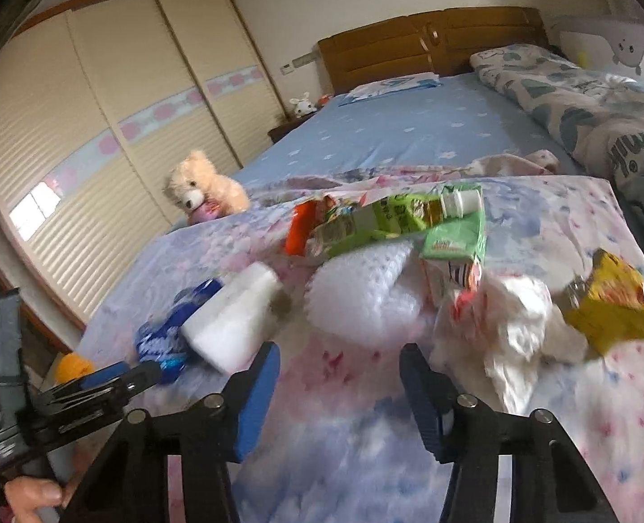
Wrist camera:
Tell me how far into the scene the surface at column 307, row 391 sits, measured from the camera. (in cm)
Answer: about 15.9 centimeters
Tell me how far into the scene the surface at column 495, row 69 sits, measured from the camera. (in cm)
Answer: about 93.1 centimeters
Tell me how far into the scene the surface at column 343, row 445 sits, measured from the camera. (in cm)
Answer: about 12.3 centimeters
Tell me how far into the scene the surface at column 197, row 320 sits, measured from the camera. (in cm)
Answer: about 18.1 centimeters
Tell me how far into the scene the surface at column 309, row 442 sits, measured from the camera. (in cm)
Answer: about 13.1 centimeters
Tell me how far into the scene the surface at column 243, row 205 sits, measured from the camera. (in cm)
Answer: about 57.4 centimeters
